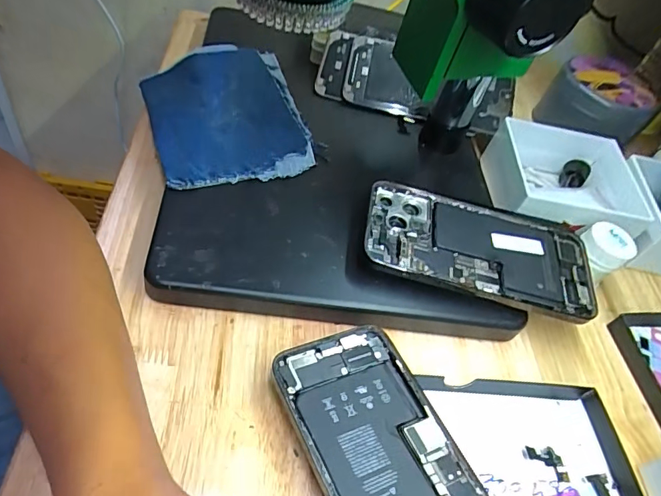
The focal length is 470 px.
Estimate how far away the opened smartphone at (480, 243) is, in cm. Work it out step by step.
Edges: (366, 222), (593, 280)
True size across the line of sight ≈ 16.1 cm
Size in the image = √((593 - 366)² + (280 - 222)²) = 234 px
Distance from the camera = focal length × true size / size in the image = 470 × 16.1 / 234 = 32.3 cm
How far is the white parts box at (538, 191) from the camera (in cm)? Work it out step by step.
Edges: (479, 161), (645, 197)
True size across the line of sight ≈ 14.4 cm
Size in the image = √((645 - 479)² + (197 - 161)²) = 170 px
Distance from the camera = focal length × true size / size in the image = 470 × 14.4 / 170 = 39.8 cm
